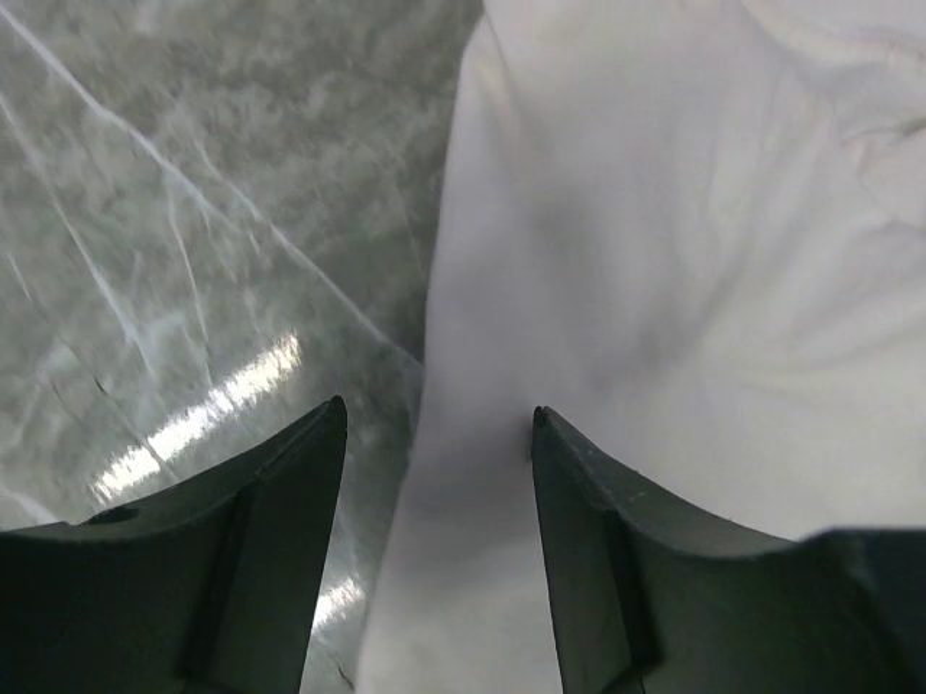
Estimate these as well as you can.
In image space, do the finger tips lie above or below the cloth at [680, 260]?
below
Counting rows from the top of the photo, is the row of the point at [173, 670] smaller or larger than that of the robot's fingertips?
larger
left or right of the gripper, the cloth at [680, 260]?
right
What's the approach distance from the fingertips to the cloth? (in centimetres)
~5.2 cm
